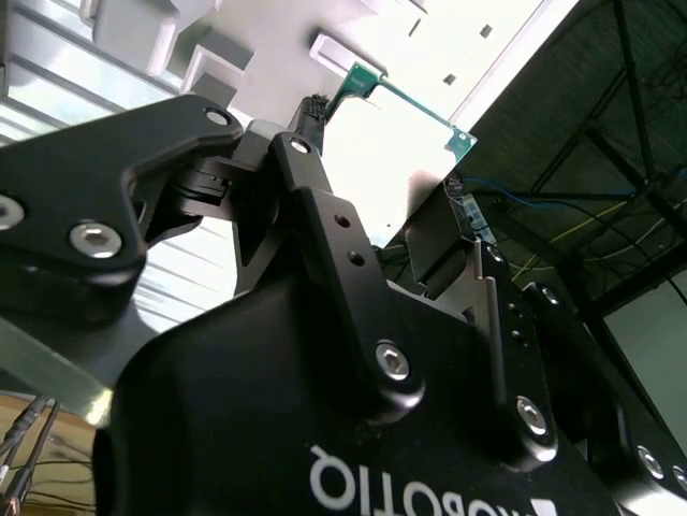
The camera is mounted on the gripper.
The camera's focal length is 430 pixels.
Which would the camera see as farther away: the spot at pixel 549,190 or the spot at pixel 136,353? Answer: spot at pixel 549,190
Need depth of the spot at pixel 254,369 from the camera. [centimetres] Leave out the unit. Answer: 6.5
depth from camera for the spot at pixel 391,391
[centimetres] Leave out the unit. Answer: 6.4
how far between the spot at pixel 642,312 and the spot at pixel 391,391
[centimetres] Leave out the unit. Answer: 138.3
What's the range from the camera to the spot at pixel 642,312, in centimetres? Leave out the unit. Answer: 116.5
